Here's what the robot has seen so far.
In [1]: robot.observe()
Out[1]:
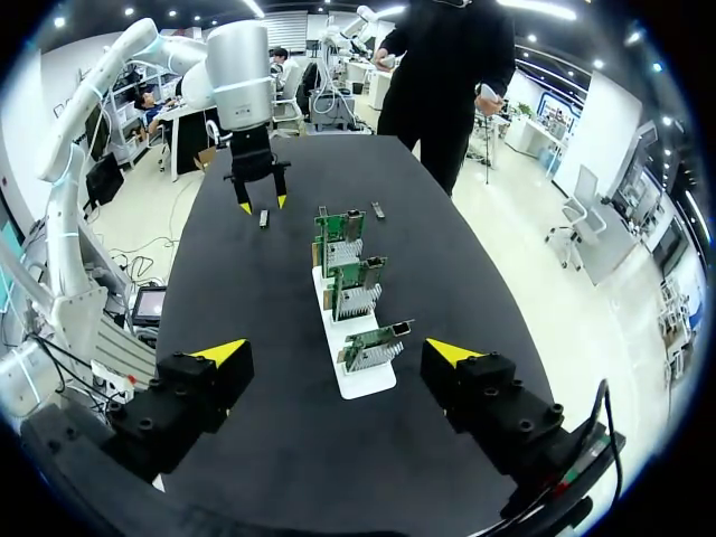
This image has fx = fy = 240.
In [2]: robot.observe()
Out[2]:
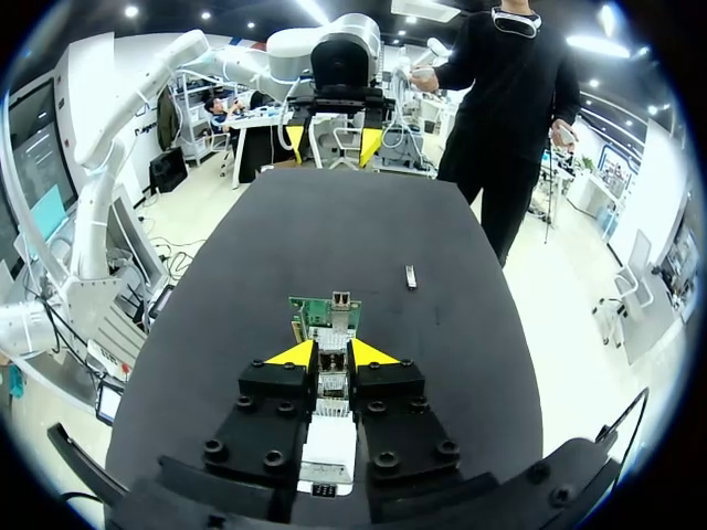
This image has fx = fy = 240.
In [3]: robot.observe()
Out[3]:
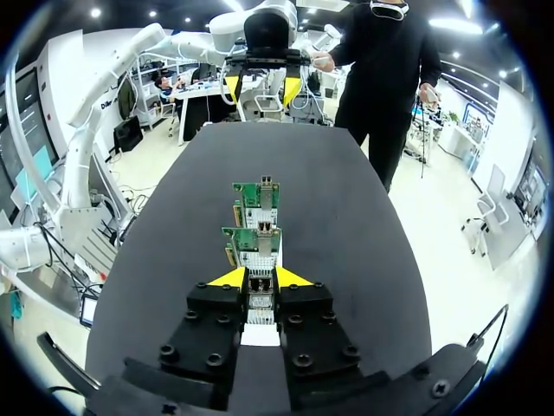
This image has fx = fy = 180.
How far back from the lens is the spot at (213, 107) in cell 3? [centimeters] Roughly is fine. around 219cm
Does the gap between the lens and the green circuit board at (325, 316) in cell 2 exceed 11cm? yes
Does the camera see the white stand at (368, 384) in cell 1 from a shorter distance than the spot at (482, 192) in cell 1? yes
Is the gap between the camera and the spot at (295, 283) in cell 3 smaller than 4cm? no
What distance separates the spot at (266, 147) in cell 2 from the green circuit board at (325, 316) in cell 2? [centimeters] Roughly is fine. around 241cm
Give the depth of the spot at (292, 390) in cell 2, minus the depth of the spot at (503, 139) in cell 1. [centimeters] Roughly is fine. -349cm
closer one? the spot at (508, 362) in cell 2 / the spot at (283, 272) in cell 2 the spot at (508, 362) in cell 2
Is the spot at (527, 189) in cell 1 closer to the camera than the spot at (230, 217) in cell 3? no
